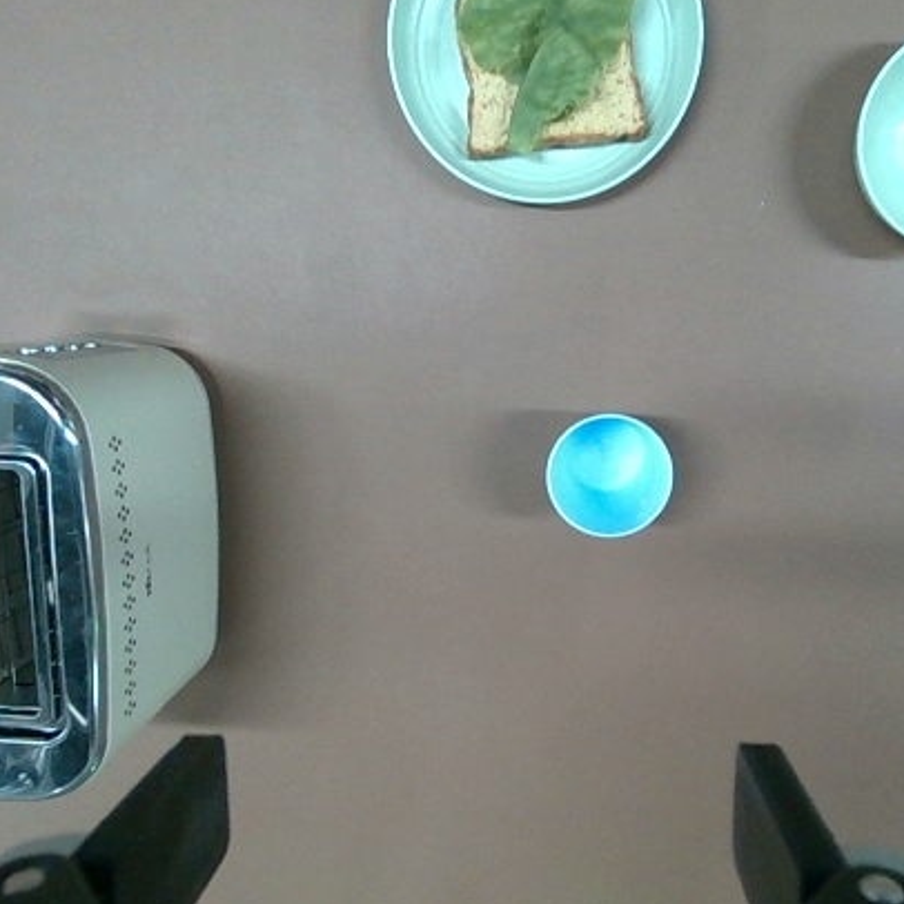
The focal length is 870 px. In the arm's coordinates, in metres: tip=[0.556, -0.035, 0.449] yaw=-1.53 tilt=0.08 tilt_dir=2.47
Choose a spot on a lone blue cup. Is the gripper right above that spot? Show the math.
Lone blue cup: at (606, 477)
Going straight down, the gripper lands at: (551, 473)
Offset right in the image ≈ 0.037 m
Offset up in the image ≈ -0.012 m
Image right, in the arm's axes = (cos(yaw), sin(yaw)) = (cos(-1.53), sin(-1.53)) = (0.041, -0.999)
Image up, in the arm's axes = (-sin(yaw), cos(yaw)) = (0.999, 0.041)
Move = offset right · image right + offset up · image up = 0.037 · (0.041, -0.999) + (-0.012) · (0.999, 0.041) = (-0.010, -0.037) m
New position = tip + move = (0.556, -0.035) + (-0.010, -0.037) = (0.546, -0.072) m
Length of the move = √((-0.010)² + (-0.037)²) = 0.038 m
Lined up (within 0.02 m)? 0.038 ≥ 0.02, so no
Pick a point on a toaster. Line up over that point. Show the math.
Toaster: at (18, 568)
Going straight down, the gripper lands at: (551, 473)
Offset right in the image ≈ -0.303 m
Offset up in the image ≈ -0.039 m
Image right, in the arm's axes = (cos(yaw), sin(yaw)) = (cos(-1.53), sin(-1.53)) = (0.041, -0.999)
Image up, in the arm's axes = (-sin(yaw), cos(yaw)) = (0.999, 0.041)
Move = offset right · image right + offset up · image up = -0.303 · (0.041, -0.999) + (-0.039) · (0.999, 0.041) = (-0.051, 0.301) m
New position = tip + move = (0.556, -0.035) + (-0.051, 0.301) = (0.505, 0.266) m
Length of the move = √((-0.051)² + 0.301²) = 0.305 m
Lined up to begin with (within 0.02 m)? 0.305 ≥ 0.02, so no
